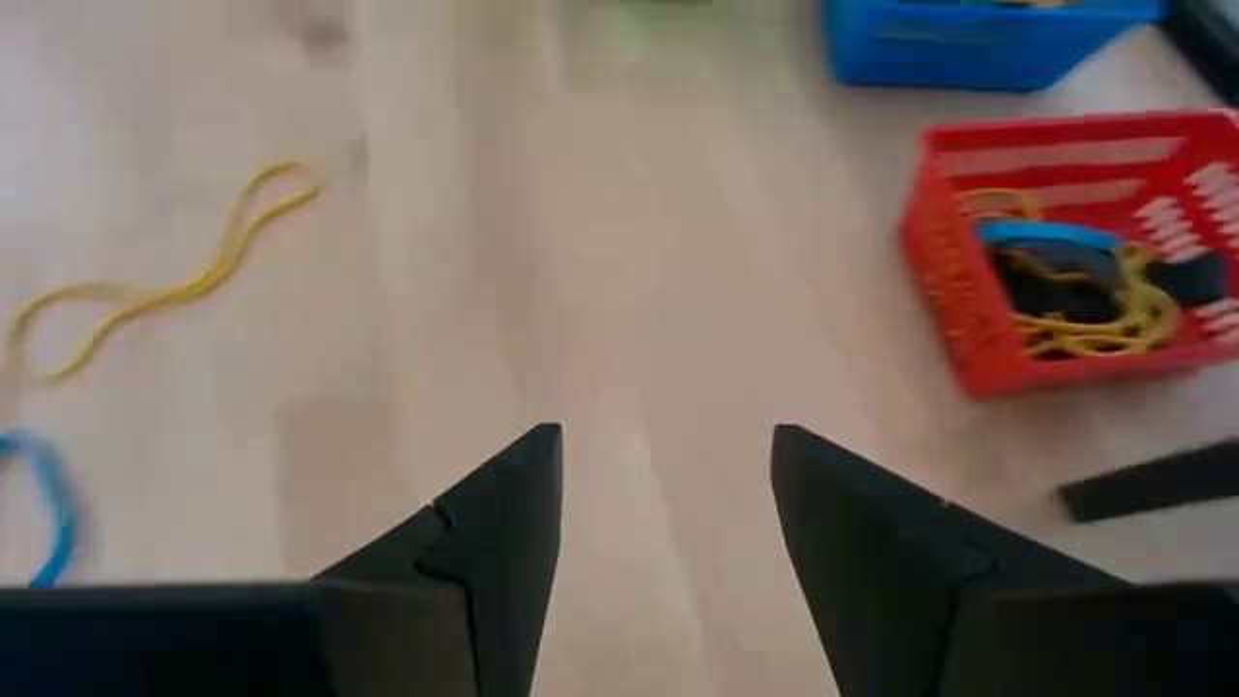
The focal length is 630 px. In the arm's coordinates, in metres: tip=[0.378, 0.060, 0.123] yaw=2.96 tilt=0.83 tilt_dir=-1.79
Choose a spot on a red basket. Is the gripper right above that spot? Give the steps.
Red basket: pixel (1057, 252)
Where the gripper would land: (631, 563)
Error right in the picture ≈ 0.170 m
Error up in the picture ≈ 0.113 m
Picture right, in the arm's axes = (cos(yaw), sin(yaw)) = (cos(2.96), sin(2.96)) = (-0.984, 0.181)
Picture up, in the arm's axes = (-sin(yaw), cos(yaw)) = (-0.181, -0.984)
Move = error right × picture right + error up × picture up = 0.170 × (-0.984, 0.181) + 0.113 × (-0.181, -0.984) = (-0.188, -0.080) m
Goal = tip + move = (0.378, 0.060) + (-0.188, -0.080) = (0.190, -0.020) m
Distance to move = √((-0.188)² + (-0.080)²) = 0.204 m
Lined up (within 0.02 m)? 0.204 ≥ 0.02, so no
